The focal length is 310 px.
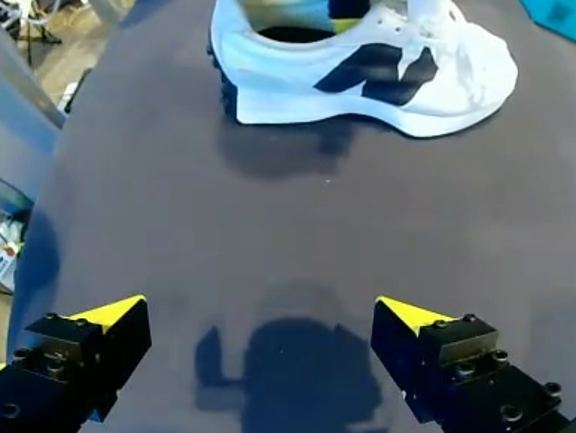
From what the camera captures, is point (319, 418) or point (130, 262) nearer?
point (319, 418)

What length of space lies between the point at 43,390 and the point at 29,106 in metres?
0.661

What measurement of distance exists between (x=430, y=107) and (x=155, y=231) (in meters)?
0.253

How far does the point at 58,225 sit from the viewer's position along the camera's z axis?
253 mm

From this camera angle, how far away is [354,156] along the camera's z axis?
0.257m

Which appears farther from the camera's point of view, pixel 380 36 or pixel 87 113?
pixel 87 113

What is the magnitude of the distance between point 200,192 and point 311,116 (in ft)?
0.380

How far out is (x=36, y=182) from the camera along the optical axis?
0.541 meters

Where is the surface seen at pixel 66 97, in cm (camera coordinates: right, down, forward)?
(-77.9, -40.8, 84.3)

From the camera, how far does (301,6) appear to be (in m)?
0.217

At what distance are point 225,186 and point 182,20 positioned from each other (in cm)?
25.3

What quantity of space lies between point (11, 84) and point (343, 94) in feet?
1.988

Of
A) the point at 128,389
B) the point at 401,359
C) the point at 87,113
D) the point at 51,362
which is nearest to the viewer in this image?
the point at 51,362

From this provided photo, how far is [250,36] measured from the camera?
0.189 metres

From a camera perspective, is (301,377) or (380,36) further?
(301,377)

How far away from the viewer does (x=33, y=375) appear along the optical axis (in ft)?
0.167

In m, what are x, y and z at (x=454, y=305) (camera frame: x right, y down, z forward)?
(0.132, 0.072, 0.216)

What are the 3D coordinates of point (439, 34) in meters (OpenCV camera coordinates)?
(0.116, -0.130, 0.184)

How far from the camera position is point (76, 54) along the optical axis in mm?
1422

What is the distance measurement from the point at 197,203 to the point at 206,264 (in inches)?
2.06

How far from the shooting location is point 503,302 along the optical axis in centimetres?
21.2

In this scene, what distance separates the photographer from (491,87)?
8.52 inches

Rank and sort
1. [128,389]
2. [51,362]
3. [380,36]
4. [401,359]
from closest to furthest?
[51,362] → [401,359] → [380,36] → [128,389]
